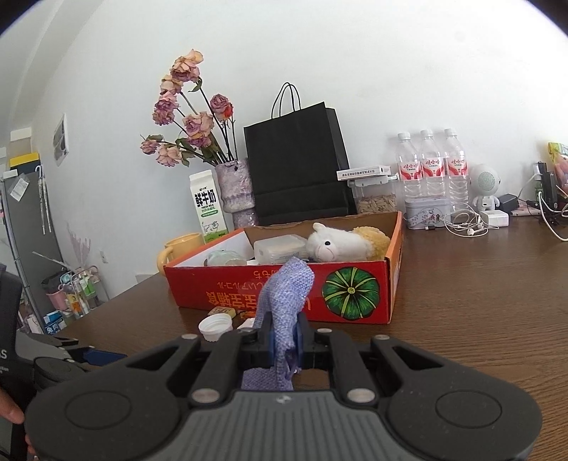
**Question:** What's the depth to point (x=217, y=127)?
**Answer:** 74.4 cm

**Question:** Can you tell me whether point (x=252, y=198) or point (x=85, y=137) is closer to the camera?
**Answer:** Point (x=252, y=198)

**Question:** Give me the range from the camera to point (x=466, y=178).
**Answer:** 52.0 cm

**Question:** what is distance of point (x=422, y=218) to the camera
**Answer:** 52.2 cm

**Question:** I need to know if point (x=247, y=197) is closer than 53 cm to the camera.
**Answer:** No

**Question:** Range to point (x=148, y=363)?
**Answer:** 7.0 cm

